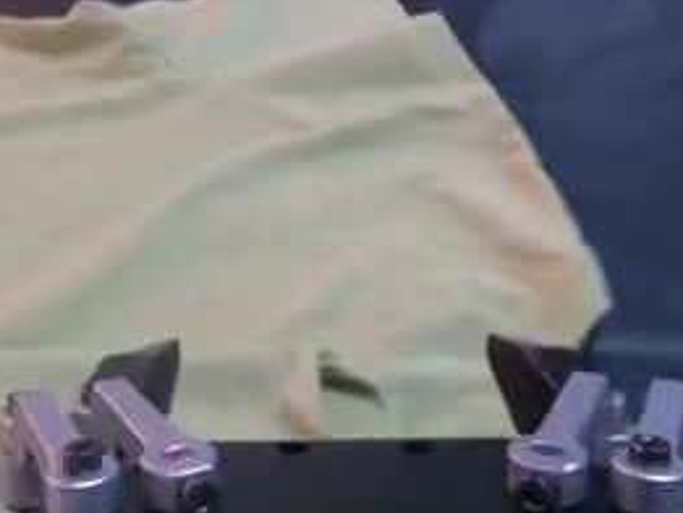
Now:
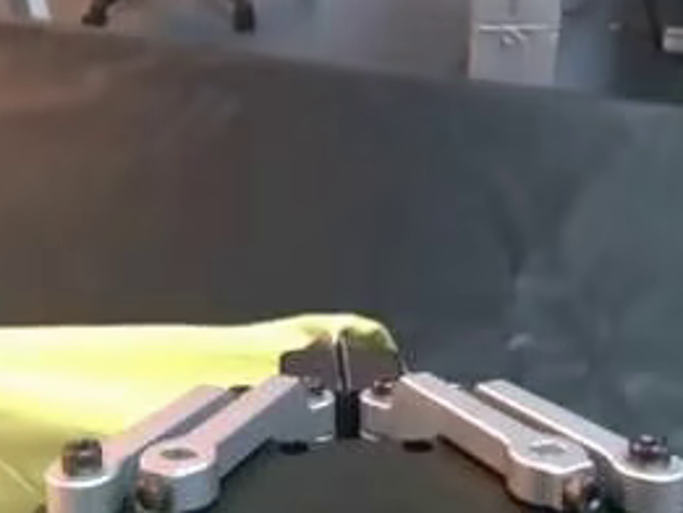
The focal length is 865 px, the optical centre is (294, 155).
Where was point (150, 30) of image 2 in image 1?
hidden
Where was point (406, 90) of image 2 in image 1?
out of view
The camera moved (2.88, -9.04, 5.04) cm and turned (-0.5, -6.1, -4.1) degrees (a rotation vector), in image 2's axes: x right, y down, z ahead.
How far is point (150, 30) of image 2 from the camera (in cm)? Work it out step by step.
Match in image 1: hidden, so can't triangulate
Estimated depth: about 213.5 cm
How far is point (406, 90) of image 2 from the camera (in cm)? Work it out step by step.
Match in image 1: out of view, so can't triangulate
Estimated depth: about 48.3 cm
